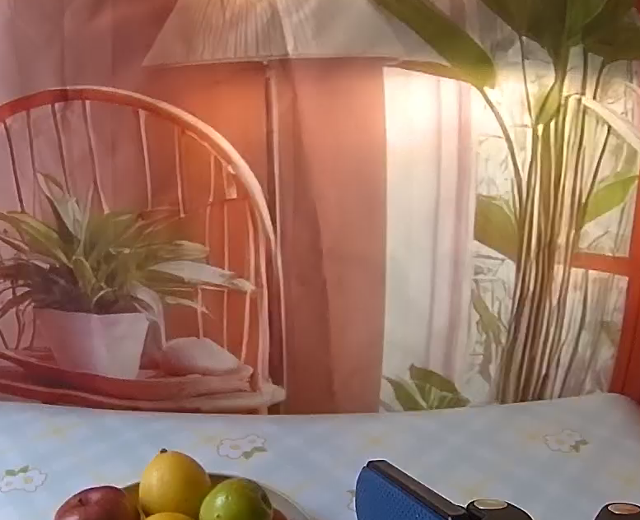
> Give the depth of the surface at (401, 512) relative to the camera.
The depth of the surface at (401, 512) is 113 mm.
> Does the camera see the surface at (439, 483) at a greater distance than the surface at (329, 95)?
No.
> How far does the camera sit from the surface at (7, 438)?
The z-distance from the camera to the surface at (7, 438) is 530 mm.
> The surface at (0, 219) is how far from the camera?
In this image, the depth of the surface at (0, 219) is roughly 609 mm.
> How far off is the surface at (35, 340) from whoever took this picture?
The surface at (35, 340) has a depth from the camera of 671 mm.
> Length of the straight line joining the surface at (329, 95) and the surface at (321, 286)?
The real-world distance between the surface at (329, 95) and the surface at (321, 286) is approximately 198 mm.
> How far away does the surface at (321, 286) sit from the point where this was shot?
In this image, the depth of the surface at (321, 286) is roughly 645 mm.
